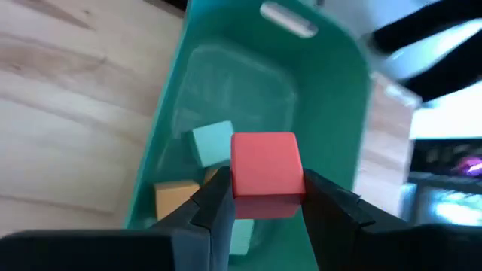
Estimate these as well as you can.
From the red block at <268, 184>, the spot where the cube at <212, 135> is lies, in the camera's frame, 3 centimeters left, 2 centimeters up and 9 centimeters forward.
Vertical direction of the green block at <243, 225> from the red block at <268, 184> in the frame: down
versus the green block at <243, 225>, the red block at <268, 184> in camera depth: closer
